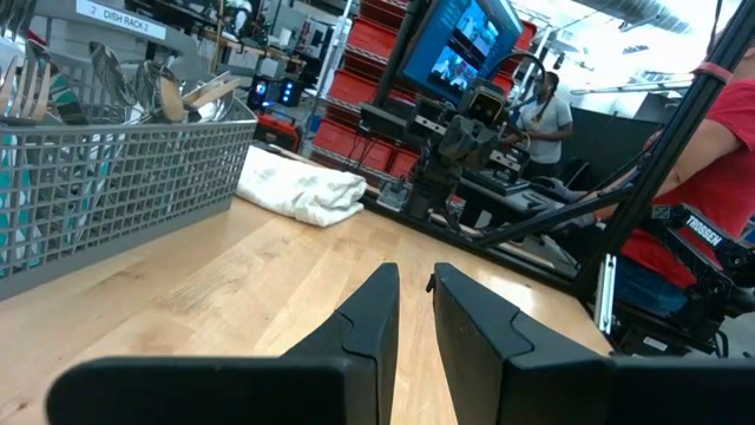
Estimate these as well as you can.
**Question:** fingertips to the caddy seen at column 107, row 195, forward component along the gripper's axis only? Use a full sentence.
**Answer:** The forward distance from the fingertips along the gripper's pointing direction to the caddy seen at column 107, row 195 is 21.2 cm.

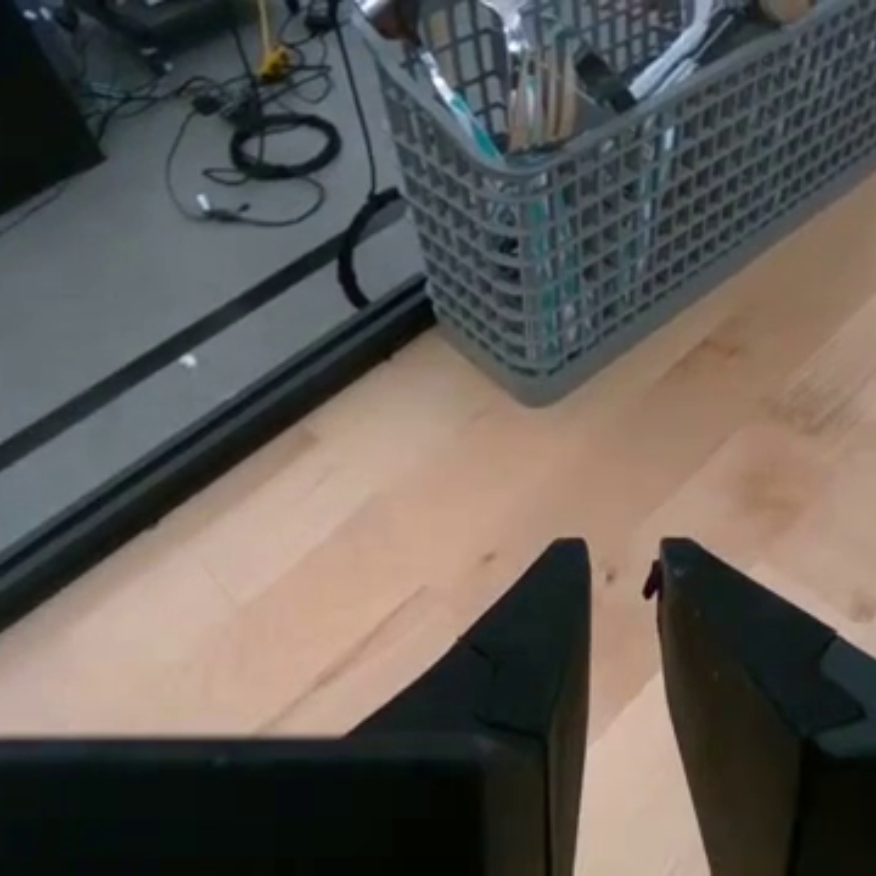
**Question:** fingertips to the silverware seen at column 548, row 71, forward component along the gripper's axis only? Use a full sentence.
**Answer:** The forward distance from the fingertips along the gripper's pointing direction to the silverware seen at column 548, row 71 is 17.9 cm.

